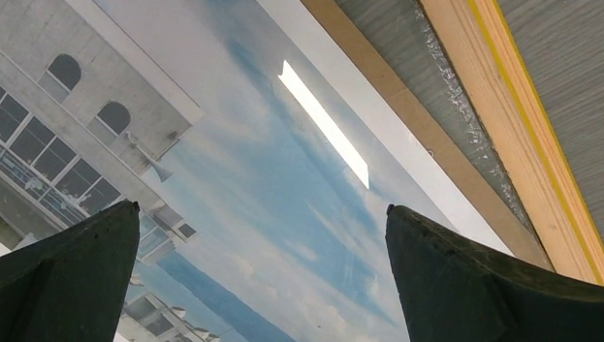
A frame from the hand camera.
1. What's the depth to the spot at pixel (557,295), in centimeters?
roughly 7.0 cm
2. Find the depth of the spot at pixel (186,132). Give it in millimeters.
roughly 226 mm
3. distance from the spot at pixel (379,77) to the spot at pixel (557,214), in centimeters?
roughly 11.7 cm
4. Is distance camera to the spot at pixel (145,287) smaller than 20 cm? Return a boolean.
false
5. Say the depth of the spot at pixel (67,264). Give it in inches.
roughly 3.6 in
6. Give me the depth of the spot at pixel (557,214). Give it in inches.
roughly 8.8 in
